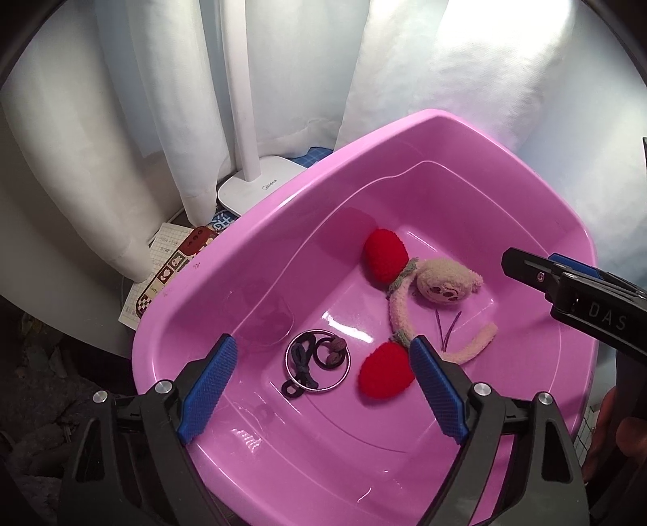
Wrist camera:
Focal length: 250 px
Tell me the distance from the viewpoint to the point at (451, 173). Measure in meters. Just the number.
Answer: 0.257
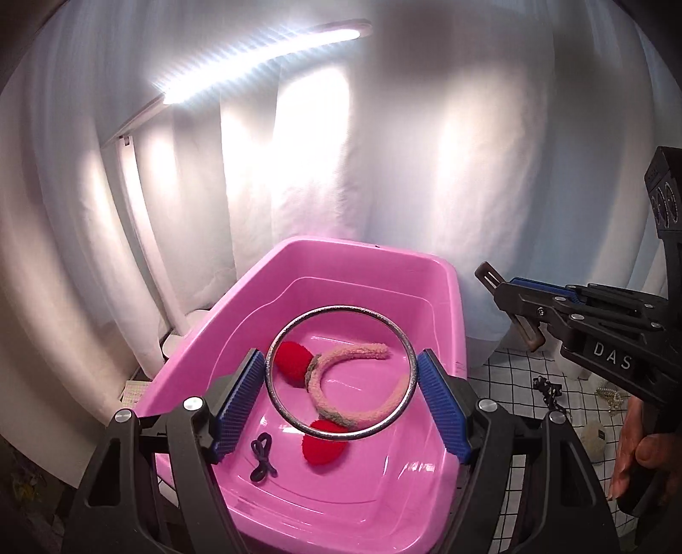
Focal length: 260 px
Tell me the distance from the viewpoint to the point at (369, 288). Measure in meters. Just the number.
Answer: 0.395
